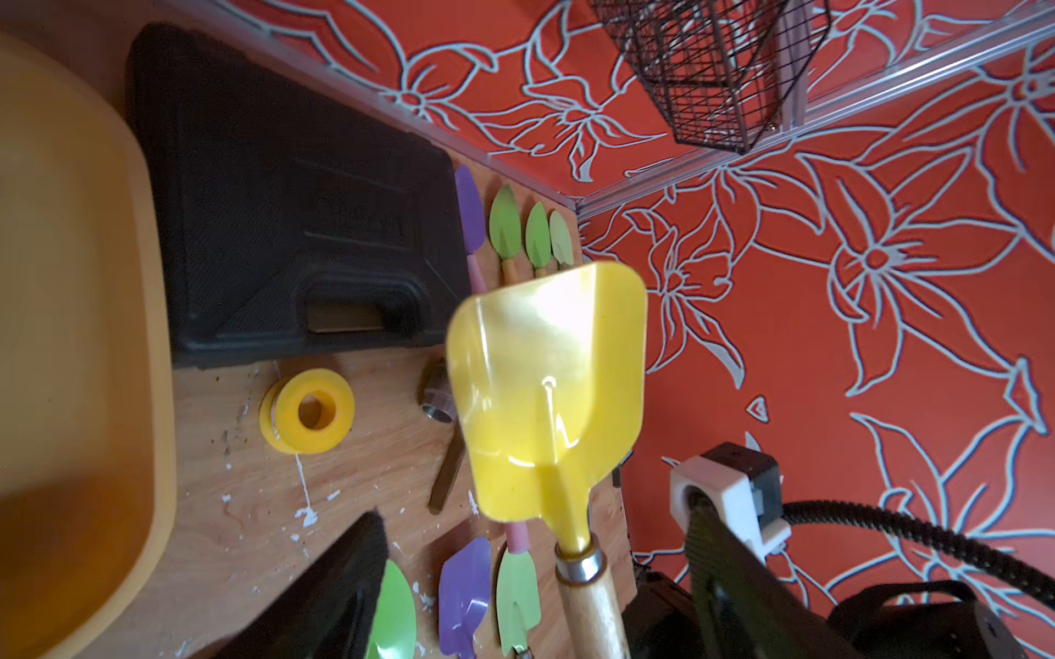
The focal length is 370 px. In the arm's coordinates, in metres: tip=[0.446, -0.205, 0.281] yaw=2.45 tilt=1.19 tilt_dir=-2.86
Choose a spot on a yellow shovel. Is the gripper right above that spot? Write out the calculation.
Yellow shovel: at (547, 339)
Spot straight below the gripper: (205, 505)
Offset right in the image ≈ 0.021 m
Offset up in the image ≈ 0.056 m
Image right, in the arm's axes = (cos(yaw), sin(yaw)) = (cos(2.45), sin(2.45)) = (-0.770, 0.638)
Image up, in the arm's axes = (-sin(yaw), cos(yaw)) = (-0.638, -0.770)
Move = offset right · image right + offset up · image up = 0.021 · (-0.770, 0.638) + 0.056 · (-0.638, -0.770) = (-0.052, -0.030) m
Target = tip + move = (0.446, -0.205) + (-0.052, -0.030) = (0.394, -0.235) m
Distance to move = √((-0.052)² + (-0.030)²) = 0.060 m
Lined up (within 0.02 m)? 0.060 ≥ 0.02, so no
